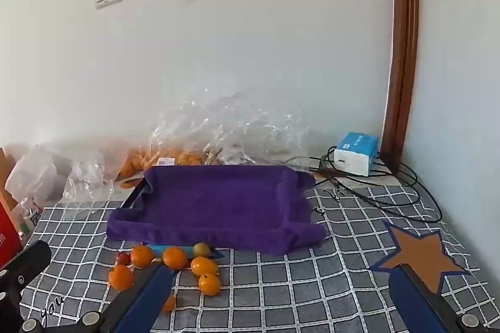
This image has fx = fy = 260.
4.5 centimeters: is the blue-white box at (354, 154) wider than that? Yep
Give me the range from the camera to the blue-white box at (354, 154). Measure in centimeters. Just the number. 58
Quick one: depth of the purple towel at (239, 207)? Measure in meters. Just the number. 0.50
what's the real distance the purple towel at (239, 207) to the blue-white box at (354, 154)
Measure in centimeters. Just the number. 29
